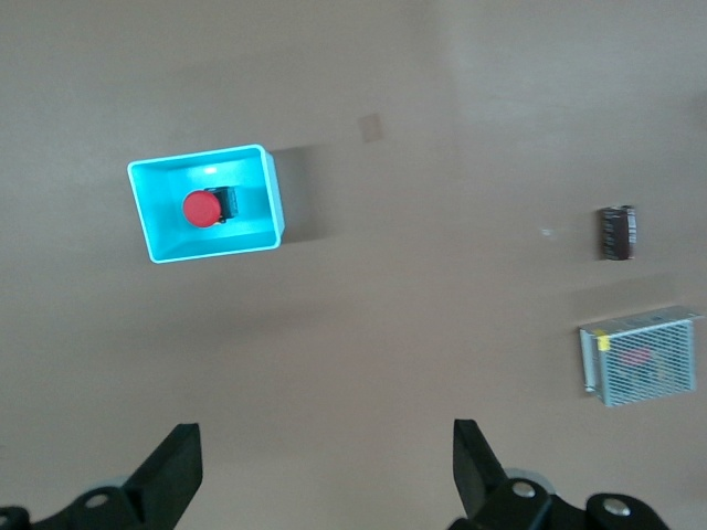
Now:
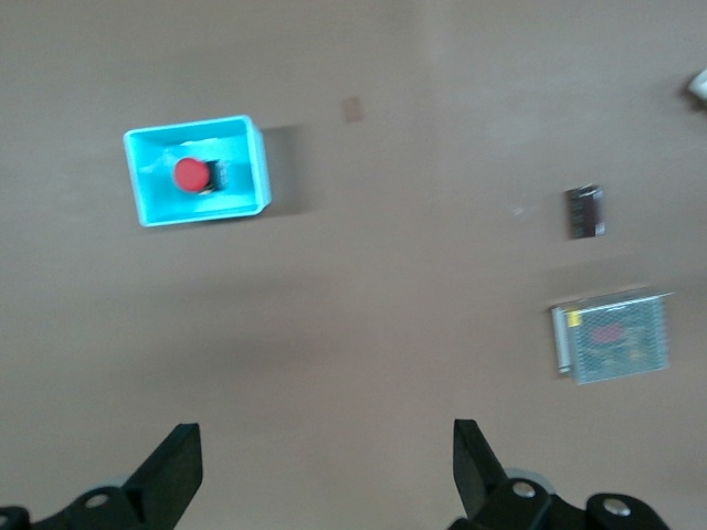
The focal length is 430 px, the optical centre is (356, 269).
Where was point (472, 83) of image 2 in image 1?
[500, 98]
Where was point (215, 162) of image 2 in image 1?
[226, 188]
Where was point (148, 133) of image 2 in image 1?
[154, 163]
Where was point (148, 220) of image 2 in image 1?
[157, 257]
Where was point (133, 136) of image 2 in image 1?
[136, 167]
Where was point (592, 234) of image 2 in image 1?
[623, 257]
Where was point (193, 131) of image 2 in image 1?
[202, 159]
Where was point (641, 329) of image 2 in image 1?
[671, 350]
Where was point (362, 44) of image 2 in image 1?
[382, 57]
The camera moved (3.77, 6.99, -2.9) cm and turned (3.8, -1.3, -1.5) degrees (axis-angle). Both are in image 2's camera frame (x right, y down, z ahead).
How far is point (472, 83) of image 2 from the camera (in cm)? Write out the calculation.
In image 1: (500, 98)
Lens distortion: small
Corrected for the turn = (500, 98) rotated by (-3.8, 1.3, 1.5) degrees = (511, 133)
Disparity in y = 133 - 83 = 50 px
Pixels from centre = 133 - 269 = -136 px
Depth = (focal length * move down - pixels from centre * move ahead) / disparity = (430 * 6.99 - (-136) * (-2.9)) / 50 = (3005.7 - 394.4) / 50 = 2611.3 / 50 = 52.2 cm
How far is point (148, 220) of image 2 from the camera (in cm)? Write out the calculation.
In image 1: (157, 257)
Lens distortion: small
Corrected for the turn = (157, 257) rotated by (-3.8, 1.3, 1.5) degrees = (169, 280)
Disparity in y = 280 - 220 = 60 px
Pixels from centre = 280 - 269 = 11 px
Depth = (focal length * move down - pixels from centre * move ahead) / disparity = (430 * 6.99 - 11 * (-2.9)) / 60 = (3005.7 - (-31.9)) / 60 = 3037.6 / 60 = 50.6 cm
